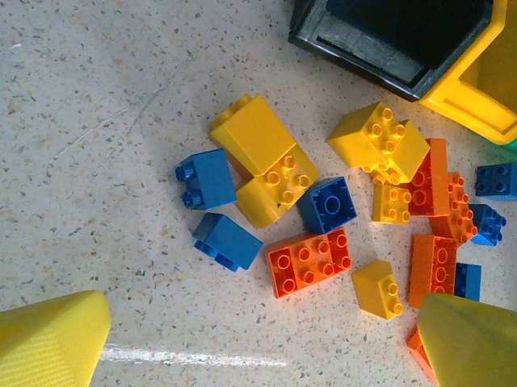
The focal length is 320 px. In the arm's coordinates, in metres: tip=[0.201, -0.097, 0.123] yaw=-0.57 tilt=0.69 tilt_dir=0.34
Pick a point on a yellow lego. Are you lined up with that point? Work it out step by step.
Yellow lego: pixel (376, 286)
Where the gripper would land, going straight down: (180, 256)
Gap right in the picture ~ 0.135 m
Gap up in the picture ~ -0.026 m
Picture right, in the arm's axes = (cos(yaw), sin(yaw)) = (cos(-0.57), sin(-0.57)) = (0.842, -0.540)
Picture up, in the arm's axes = (-sin(yaw), cos(yaw)) = (0.540, 0.842)
Move = gap right * picture right + gap up * picture up = 0.135 * (0.842, -0.540) + (-0.026) * (0.540, 0.842) = (0.100, -0.095) m
Goal = tip + move = (0.201, -0.097) + (0.100, -0.095) = (0.301, -0.192) m
Distance to move = sqrt(0.100**2 + (-0.095)**2) = 0.138 m
Lined up (within 0.02 m)? 0.138 >= 0.02, so no
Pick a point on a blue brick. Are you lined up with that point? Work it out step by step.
Blue brick: pixel (221, 238)
Where the gripper would land, going straight down: (180, 256)
Gap right in the picture ~ 0.016 m
Gap up in the picture ~ 0.014 m
Picture right, in the arm's axes = (cos(yaw), sin(yaw)) = (cos(-0.57), sin(-0.57)) = (0.842, -0.540)
Picture up, in the arm's axes = (-sin(yaw), cos(yaw)) = (0.540, 0.842)
Move = gap right * picture right + gap up * picture up = 0.016 * (0.842, -0.540) + 0.014 * (0.540, 0.842) = (0.021, 0.003) m
Goal = tip + move = (0.201, -0.097) + (0.021, 0.003) = (0.222, -0.094) m
Distance to move = sqrt(0.021**2 + 0.003**2) = 0.021 m
Lined up (within 0.02 m)? 0.021 >= 0.02, so no
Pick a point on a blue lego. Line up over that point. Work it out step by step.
Blue lego: pixel (205, 171)
Where the gripper would land, going straight down: (180, 256)
Gap right in the picture ~ 0.006 m
Gap up in the picture ~ 0.050 m
Picture right, in the arm's axes = (cos(yaw), sin(yaw)) = (cos(-0.57), sin(-0.57)) = (0.842, -0.540)
Picture up, in the arm's axes = (-sin(yaw), cos(yaw)) = (0.540, 0.842)
Move = gap right * picture right + gap up * picture up = 0.006 * (0.842, -0.540) + 0.050 * (0.540, 0.842) = (0.032, 0.039) m
Goal = tip + move = (0.201, -0.097) + (0.032, 0.039) = (0.233, -0.058) m
Distance to move = sqrt(0.032**2 + 0.039**2) = 0.050 m
Lined up already (within 0.02 m)? 0.050 >= 0.02, so no
